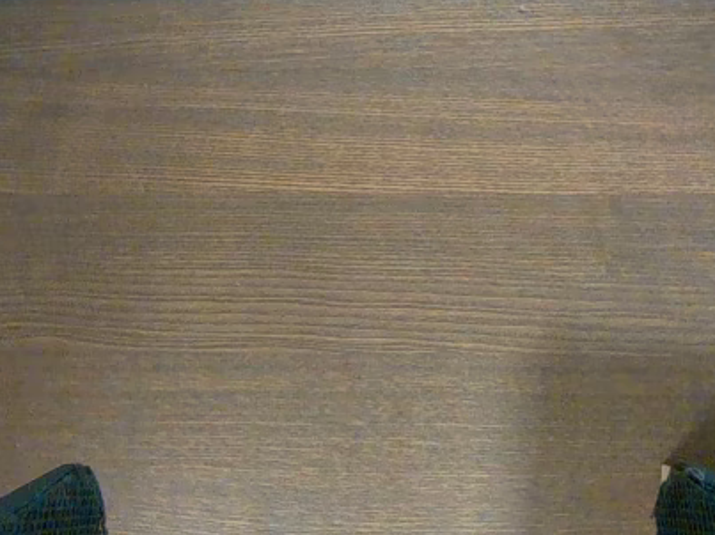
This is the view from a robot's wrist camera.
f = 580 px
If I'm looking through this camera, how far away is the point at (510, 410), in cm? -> 34.6 cm from the camera.
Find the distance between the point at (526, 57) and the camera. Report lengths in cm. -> It's about 39.2 cm away.
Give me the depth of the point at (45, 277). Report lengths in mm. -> Somewhere near 387 mm.
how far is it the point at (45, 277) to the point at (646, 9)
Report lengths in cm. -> Close to 44.5 cm.
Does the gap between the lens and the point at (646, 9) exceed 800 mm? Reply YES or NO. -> NO
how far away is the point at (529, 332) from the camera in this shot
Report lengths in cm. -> Around 35.5 cm.
